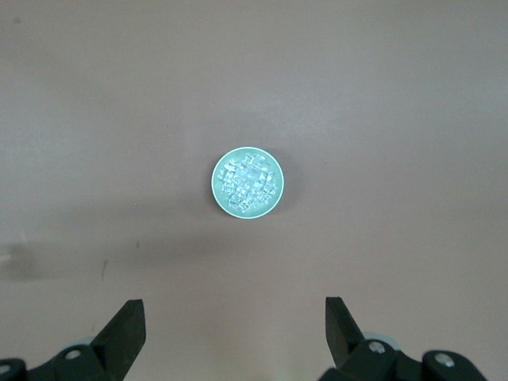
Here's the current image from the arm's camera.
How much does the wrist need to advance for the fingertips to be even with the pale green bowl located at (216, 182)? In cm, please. 42.9
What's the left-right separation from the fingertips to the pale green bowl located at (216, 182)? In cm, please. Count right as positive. -6.0
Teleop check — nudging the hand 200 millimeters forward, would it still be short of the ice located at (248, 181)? Yes.
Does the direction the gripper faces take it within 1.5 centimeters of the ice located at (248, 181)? No.
